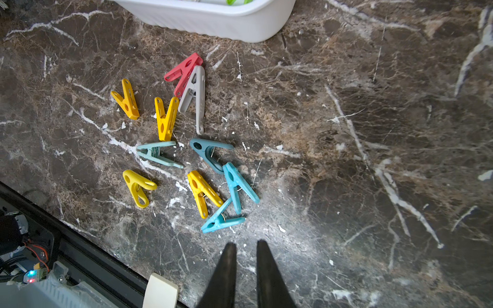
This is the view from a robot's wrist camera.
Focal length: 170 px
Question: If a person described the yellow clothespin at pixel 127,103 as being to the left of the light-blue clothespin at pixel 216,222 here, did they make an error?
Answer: No.

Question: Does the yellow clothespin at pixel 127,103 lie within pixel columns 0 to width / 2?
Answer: Yes.

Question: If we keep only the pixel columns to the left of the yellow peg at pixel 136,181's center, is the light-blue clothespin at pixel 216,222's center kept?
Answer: No.

